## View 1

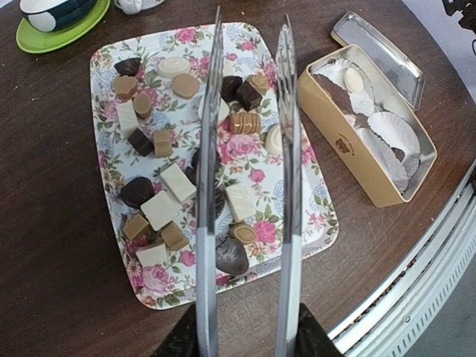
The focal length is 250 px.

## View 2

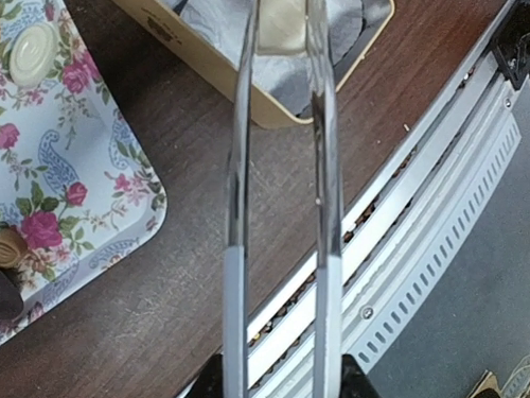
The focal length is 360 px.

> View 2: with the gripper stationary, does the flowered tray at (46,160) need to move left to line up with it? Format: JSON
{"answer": false}
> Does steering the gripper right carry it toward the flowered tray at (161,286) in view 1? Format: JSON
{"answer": false}
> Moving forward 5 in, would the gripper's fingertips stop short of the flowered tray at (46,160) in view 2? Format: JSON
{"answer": false}
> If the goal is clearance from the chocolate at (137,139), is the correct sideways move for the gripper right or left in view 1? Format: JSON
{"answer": "right"}
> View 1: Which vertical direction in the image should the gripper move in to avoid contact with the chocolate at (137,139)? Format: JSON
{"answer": "down"}
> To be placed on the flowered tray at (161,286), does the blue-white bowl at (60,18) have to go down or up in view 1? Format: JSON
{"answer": "down"}
